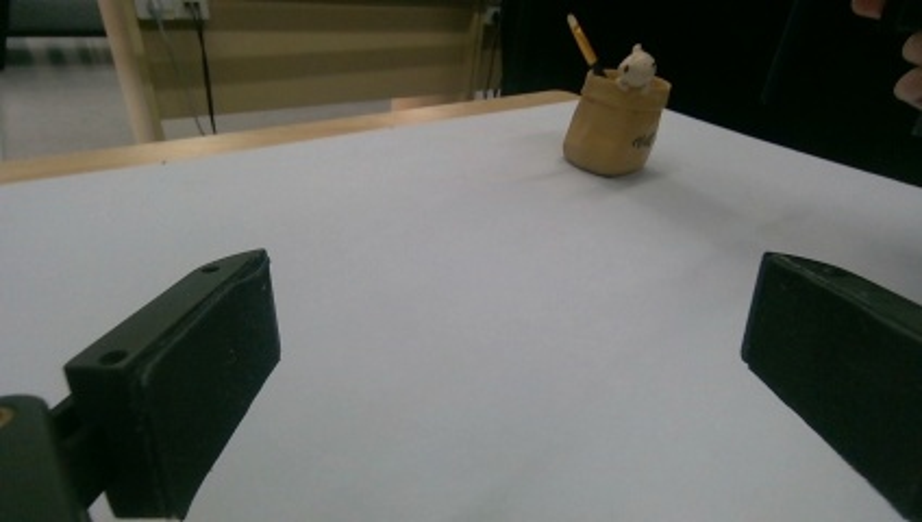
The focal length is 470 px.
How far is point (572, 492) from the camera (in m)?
0.17
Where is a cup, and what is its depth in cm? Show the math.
Position in the image: (616, 129)
Endpoints: (598, 174), (627, 88)
Span in pixels = √((627 − 598)² + (174 − 88)²) = 91 px
Actual span ≈ 7.3 cm
Depth = focal length × actual span / span in pixels = 470 × 7.3 / 91 = 37.7 cm
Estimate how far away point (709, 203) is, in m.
0.40
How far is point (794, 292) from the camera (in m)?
0.08
